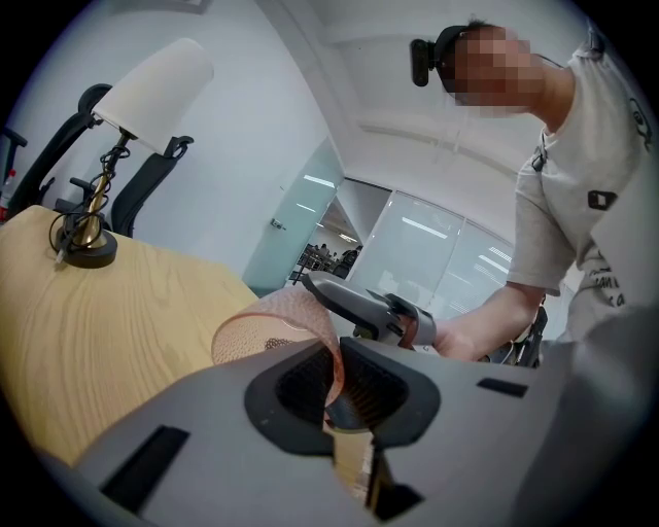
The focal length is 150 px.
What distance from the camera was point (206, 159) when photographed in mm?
882

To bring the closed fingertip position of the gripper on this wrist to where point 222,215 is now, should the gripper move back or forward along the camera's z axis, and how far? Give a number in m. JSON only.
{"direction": "forward", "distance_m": 1.126}

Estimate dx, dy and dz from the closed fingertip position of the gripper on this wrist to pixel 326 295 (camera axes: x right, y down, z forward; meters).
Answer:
(-0.012, -0.029, 0.002)

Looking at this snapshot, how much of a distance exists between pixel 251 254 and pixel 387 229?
1797 mm

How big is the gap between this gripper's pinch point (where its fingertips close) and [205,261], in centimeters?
51.5

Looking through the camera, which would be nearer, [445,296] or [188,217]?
[188,217]

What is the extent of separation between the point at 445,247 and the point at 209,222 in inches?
104.98

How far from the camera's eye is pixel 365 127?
88.97 inches

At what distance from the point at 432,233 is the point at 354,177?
149.2 cm

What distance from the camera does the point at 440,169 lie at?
1926 millimetres

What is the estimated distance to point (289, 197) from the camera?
5.908ft

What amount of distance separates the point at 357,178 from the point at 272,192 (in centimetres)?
145.4

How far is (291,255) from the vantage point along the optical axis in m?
2.33

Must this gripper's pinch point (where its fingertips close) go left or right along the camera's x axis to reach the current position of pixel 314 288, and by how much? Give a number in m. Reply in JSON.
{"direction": "left", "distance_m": 0.021}

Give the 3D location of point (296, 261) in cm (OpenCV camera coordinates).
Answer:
(-58.1, -1.7, 248.8)

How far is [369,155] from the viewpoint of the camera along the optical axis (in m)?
2.32

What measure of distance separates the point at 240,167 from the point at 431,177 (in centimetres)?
252.3

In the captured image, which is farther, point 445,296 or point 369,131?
point 369,131

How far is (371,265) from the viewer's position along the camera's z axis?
2.07 metres

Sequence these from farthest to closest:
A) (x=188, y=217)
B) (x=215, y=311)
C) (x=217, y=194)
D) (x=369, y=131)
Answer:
(x=369, y=131), (x=217, y=194), (x=188, y=217), (x=215, y=311)

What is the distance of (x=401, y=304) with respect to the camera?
160 mm

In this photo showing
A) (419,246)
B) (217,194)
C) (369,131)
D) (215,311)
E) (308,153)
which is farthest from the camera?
(369,131)

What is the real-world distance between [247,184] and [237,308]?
1.43 meters

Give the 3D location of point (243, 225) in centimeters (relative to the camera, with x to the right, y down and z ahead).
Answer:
(-91.9, -38.7, 147.3)

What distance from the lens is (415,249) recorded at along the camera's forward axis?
6.285ft

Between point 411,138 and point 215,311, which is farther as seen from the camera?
point 411,138

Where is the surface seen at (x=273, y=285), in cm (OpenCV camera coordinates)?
(-88.9, 34.6, 227.2)
